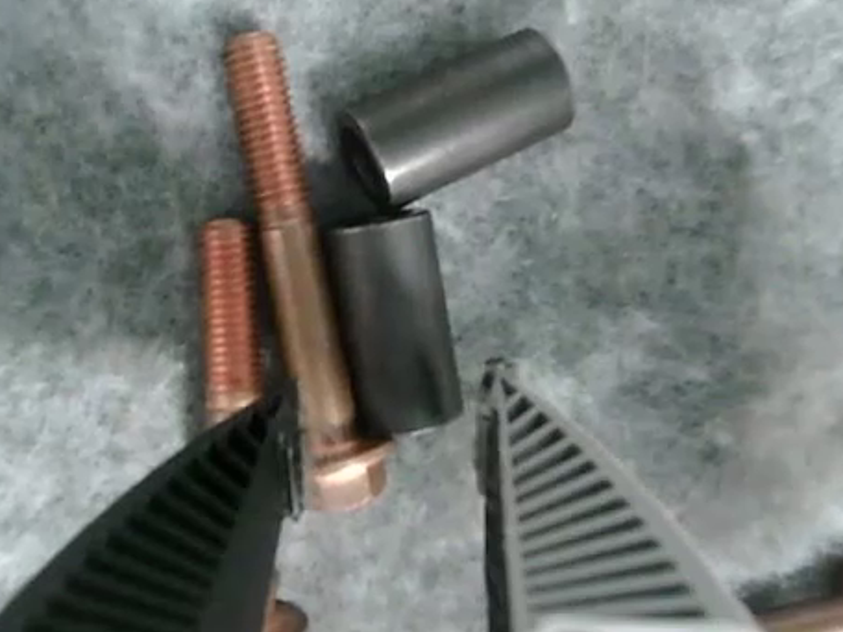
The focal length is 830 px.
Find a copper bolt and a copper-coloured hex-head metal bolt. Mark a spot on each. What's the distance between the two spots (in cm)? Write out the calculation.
Copper bolt: at (228, 270), depth ≈ 13.0 cm
Copper-coloured hex-head metal bolt: at (342, 462), depth ≈ 12.9 cm
Offset in the image plane ≈ 3.5 cm
Depth offset = 13.0 - 12.9 = 0.1 cm
Total distance = √(offset in the image plane² + depth offset²) = √(3.5² + 0.1²) = 3.5 cm
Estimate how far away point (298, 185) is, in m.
0.13
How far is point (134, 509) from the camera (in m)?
0.10
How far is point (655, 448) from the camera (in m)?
0.15
